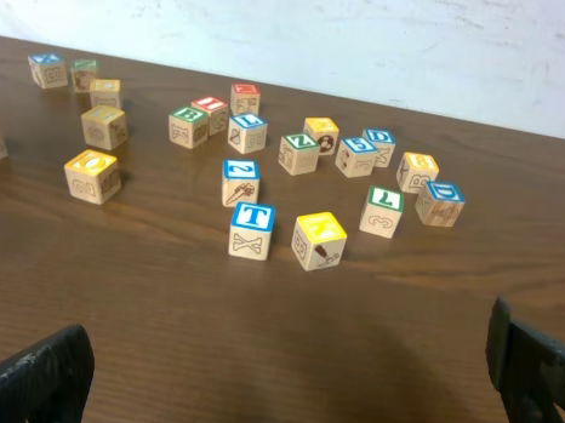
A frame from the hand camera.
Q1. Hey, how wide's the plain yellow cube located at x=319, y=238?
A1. 0.044 m

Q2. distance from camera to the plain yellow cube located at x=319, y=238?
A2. 0.282 m

